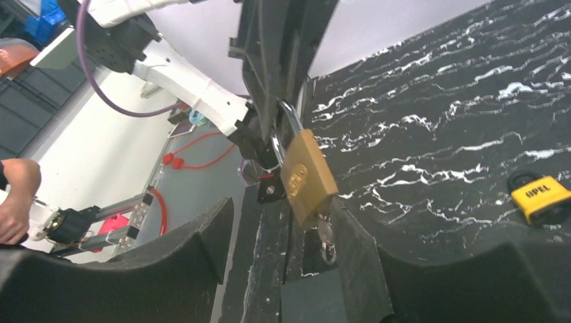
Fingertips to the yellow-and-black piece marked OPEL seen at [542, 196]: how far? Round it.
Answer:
around 13 in
